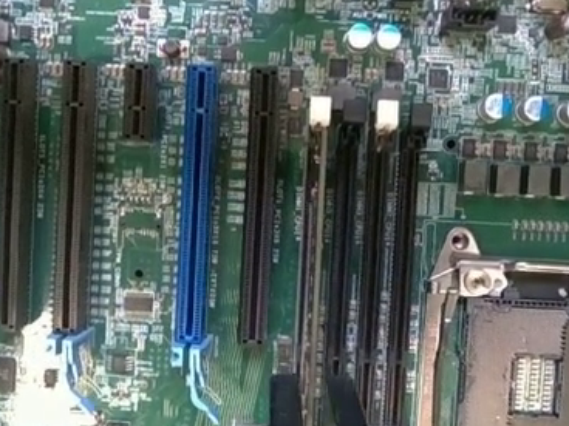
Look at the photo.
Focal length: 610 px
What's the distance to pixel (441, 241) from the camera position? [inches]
8.1 in
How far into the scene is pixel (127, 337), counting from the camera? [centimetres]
20.7 cm
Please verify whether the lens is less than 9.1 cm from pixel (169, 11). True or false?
false
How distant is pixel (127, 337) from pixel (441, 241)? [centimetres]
11.1 cm
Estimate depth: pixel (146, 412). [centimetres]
20.8 cm
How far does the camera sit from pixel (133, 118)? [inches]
7.7 in
